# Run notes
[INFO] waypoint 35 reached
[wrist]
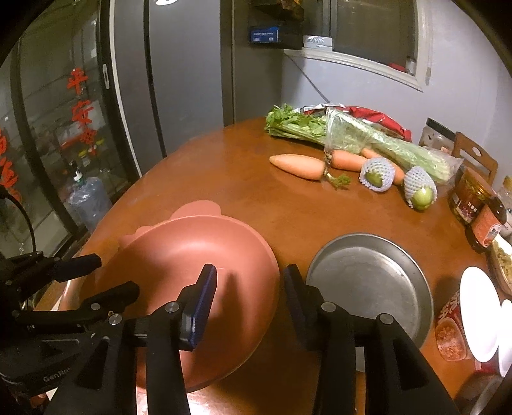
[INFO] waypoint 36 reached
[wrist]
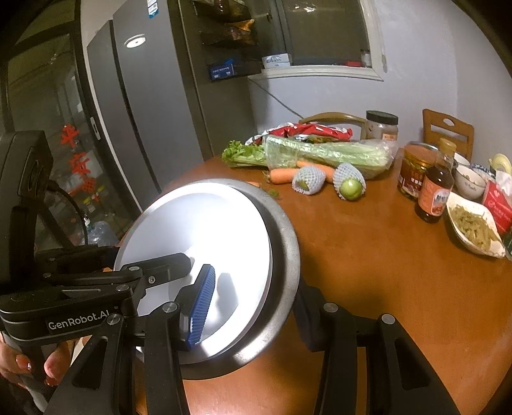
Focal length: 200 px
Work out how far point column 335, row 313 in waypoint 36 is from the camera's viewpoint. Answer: Approximately 69 mm.
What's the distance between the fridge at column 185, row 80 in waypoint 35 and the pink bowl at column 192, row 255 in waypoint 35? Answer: Roughly 863 mm in a straight line.
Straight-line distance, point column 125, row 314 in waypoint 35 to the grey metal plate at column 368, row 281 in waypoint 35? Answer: roughly 221 mm
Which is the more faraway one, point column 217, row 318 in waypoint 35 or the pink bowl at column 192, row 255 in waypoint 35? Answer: The pink bowl at column 192, row 255 in waypoint 35 lies farther out.
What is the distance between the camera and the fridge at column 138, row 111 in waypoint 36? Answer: It's about 864 mm away.
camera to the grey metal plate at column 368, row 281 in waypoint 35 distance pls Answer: 161 mm, roughly.
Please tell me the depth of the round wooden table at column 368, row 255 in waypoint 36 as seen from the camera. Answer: The camera is 244 mm from the round wooden table at column 368, row 255 in waypoint 36.
